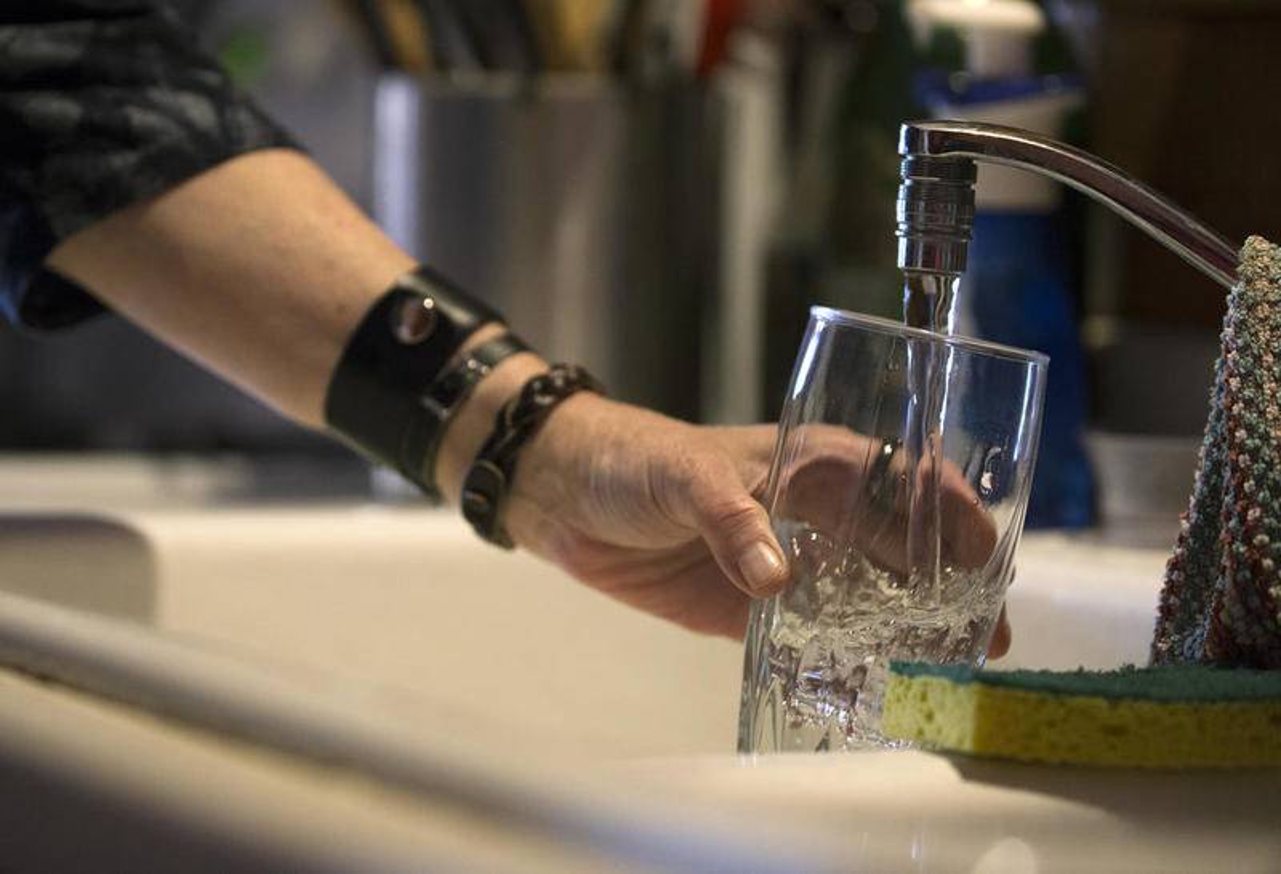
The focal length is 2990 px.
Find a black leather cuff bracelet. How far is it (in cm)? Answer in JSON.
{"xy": [401, 368], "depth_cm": 107.1}
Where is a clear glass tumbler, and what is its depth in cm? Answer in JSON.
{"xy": [886, 522], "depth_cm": 86.0}
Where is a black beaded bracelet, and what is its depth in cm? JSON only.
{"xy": [511, 444], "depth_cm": 103.8}
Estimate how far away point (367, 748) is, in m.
0.697
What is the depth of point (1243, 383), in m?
0.771
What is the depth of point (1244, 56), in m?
1.326
